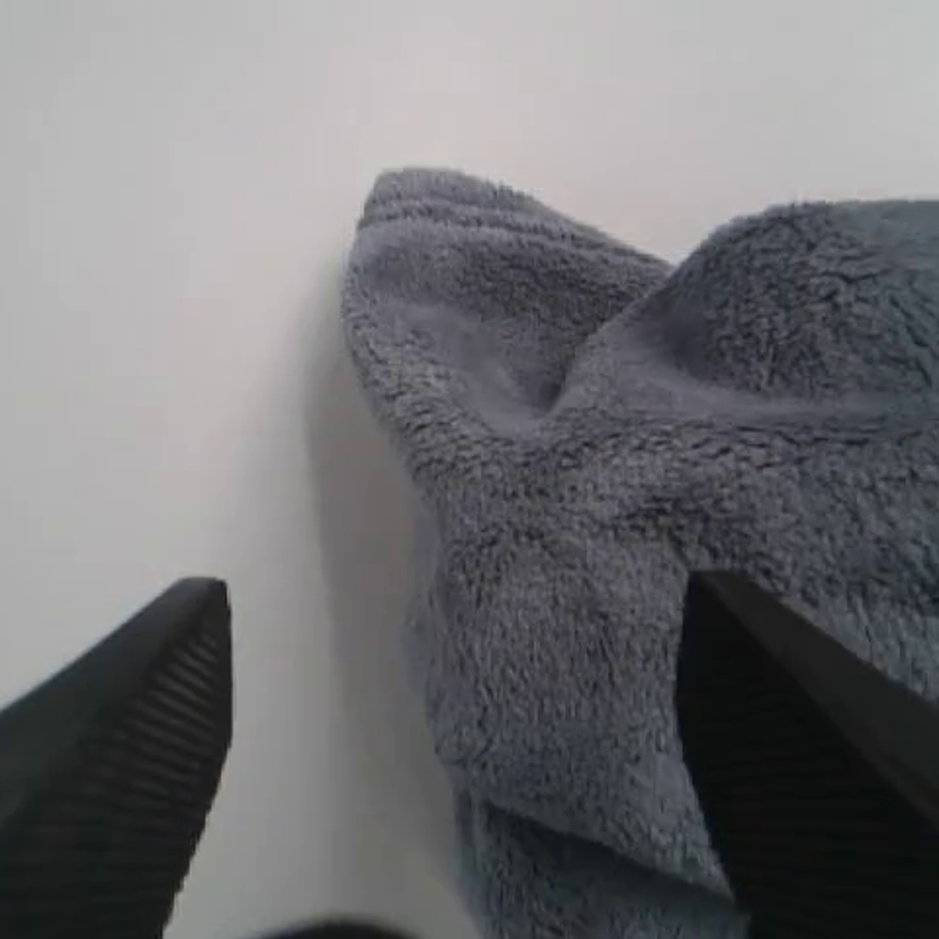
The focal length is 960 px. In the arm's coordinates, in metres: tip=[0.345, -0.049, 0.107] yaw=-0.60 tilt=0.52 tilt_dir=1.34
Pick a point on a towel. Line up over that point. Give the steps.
Towel: at (822, 409)
Going straight down, the gripper lands at: (502, 651)
Offset right in the picture ≈ 0.050 m
Offset up in the picture ≈ 0.038 m
Picture right, in the arm's axes = (cos(yaw), sin(yaw)) = (cos(-0.60), sin(-0.60)) = (0.825, -0.565)
Picture up, in the arm's axes = (-sin(yaw), cos(yaw)) = (0.565, 0.825)
Move = offset right · picture right + offset up · picture up = 0.050 · (0.825, -0.565) + 0.038 · (0.565, 0.825) = (0.063, 0.003) m
New position = tip + move = (0.345, -0.049) + (0.063, 0.003) = (0.408, -0.046) m
Distance to move = √(0.063² + 0.003²) = 0.063 m
Lined up already (within 0.02 m)? 0.063 ≥ 0.02, so no
